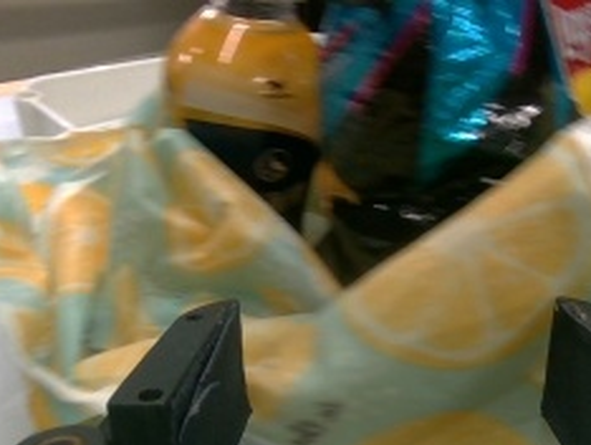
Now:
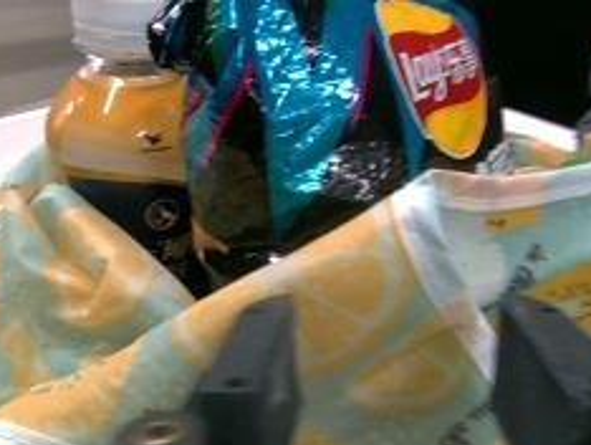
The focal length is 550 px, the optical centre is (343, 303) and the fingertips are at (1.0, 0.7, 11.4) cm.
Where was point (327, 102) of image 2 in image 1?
[492, 47]
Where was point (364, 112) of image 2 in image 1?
[524, 63]
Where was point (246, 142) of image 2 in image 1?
[406, 85]
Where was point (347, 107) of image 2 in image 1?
[511, 55]
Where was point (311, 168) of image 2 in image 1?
[467, 116]
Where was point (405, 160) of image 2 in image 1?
[553, 120]
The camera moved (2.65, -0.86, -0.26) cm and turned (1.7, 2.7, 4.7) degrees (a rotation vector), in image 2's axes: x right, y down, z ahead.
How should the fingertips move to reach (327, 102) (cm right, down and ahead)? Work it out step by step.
Same point in image 1: (492, 47)
Lens distortion: small
Corrected for the turn = (492, 47) rotated by (-1.7, -2.7, -4.7) degrees = (443, 59)
Disparity in x = 443 - 327 = 116 px
Pixels from centre = 443 - 343 = 100 px
Depth = (focal length * move right - pixels from centre * move ahead) / disparity = (550 * 2.65 - 100 * (-0.26)) / 116 = (1457.5 - (-26)) / 116 = 1483.5 / 116 = 12.8 cm
Right of the camera = (x - centre x) * depth / focal length = (327 - 343) * 12.8 / 550 = -0.4 cm
Down from the camera = (y - centre y) * depth / focal length = (102 - 303) * 12.8 / 550 = -4.7 cm
From the fingertips = (right, down, depth) - fingertips = (-0.4, -4.7, 12.8) - (1.0, 0.7, 11.4) = (-1.4, -5.4, 1.4) cm
Between the fingers? no
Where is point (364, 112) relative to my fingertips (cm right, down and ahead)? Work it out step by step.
Same point in image 1: (524, 63)
Lens distortion: small
Corrected for the turn = (524, 63) rotated by (-1.7, -2.7, -4.7) degrees = (475, 73)
Disparity in x = 475 - 364 = 111 px
Pixels from centre = 475 - 343 = 132 px
Depth = (focal length * move right - pixels from centre * move ahead) / disparity = (550 * 2.65 - 132 * (-0.26)) / 111 = (1457.5 - (-34.32)) / 111 = 1491.82 / 111 = 13.4 cm
Right of the camera = (x - centre x) * depth / focal length = (364 - 343) * 13.4 / 550 = 0.5 cm
Down from the camera = (y - centre y) * depth / focal length = (112 - 303) * 13.4 / 550 = -4.7 cm
From the fingertips = (right, down, depth) - fingertips = (0.5, -4.7, 13.4) - (1.0, 0.7, 11.4) = (-0.5, -5.4, 2.0) cm
Between the fingers? no
